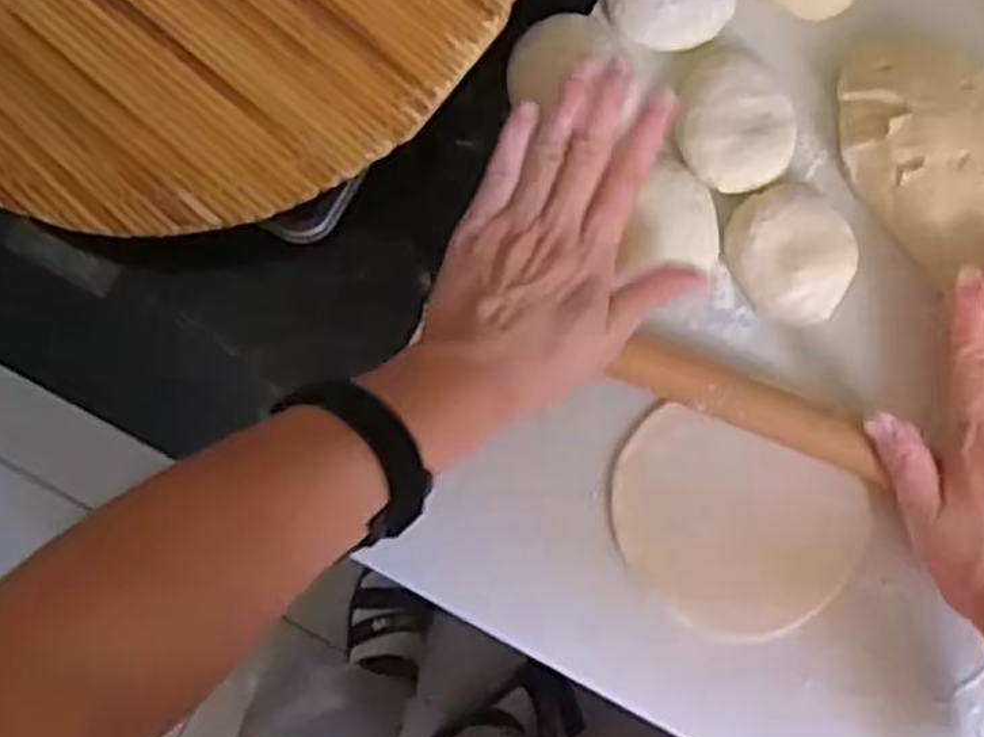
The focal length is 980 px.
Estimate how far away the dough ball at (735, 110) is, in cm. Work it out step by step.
Edge pixels: (733, 45), (733, 195)
True size: about 8.2 cm
Size in the image = 195 - 45 = 150 px
Depth = focal length * true size / size in the image = 980 * 8.2 / 150 = 53.6 cm
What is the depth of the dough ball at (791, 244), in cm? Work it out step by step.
Edge pixels: (791, 178), (791, 326)
True size: about 7.9 cm
Size in the image = 326 - 178 = 148 px
Depth = focal length * true size / size in the image = 980 * 7.9 / 148 = 52.3 cm
